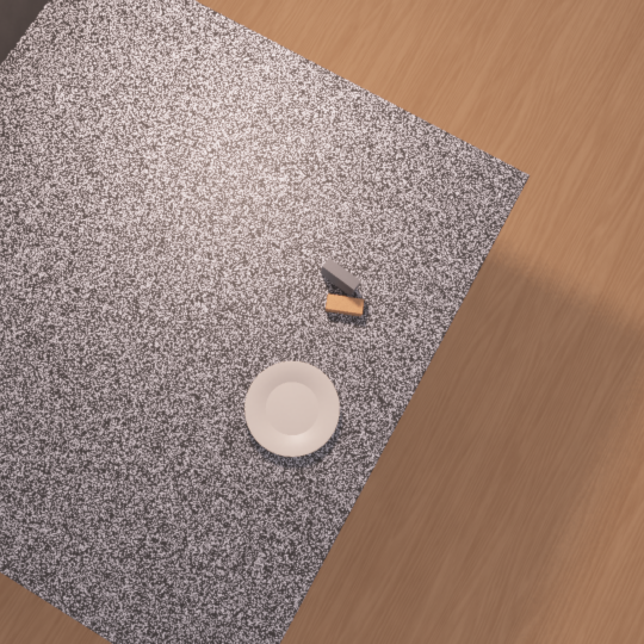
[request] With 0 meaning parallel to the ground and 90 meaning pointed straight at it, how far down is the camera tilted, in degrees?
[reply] 78
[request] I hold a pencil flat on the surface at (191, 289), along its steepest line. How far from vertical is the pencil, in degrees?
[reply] 90
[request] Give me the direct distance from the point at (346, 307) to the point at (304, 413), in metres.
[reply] 0.215
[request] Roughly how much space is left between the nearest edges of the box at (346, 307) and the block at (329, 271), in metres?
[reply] 0.007
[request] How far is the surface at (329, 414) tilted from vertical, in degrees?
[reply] 72
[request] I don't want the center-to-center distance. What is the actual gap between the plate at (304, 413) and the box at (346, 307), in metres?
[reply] 0.109
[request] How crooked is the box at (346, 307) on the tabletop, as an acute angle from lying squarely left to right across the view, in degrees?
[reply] 8
